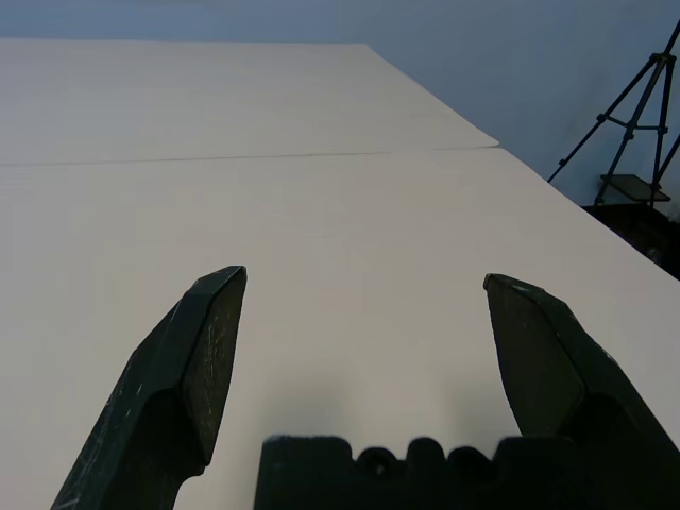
Question: Are the camera and the spot at [638, 174] more than 400cm apart?
Answer: No

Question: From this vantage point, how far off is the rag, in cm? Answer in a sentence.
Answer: I can't spot any rag.

Question: Which is closer to the camera if you compare the spot at [529, 230] and the spot at [428, 333]? Tell me briefly.
Answer: The spot at [428, 333], it seems.

Question: At what distance from the camera does the tripod appear, in cm? Answer in a sentence.
Answer: That's 154.3cm.

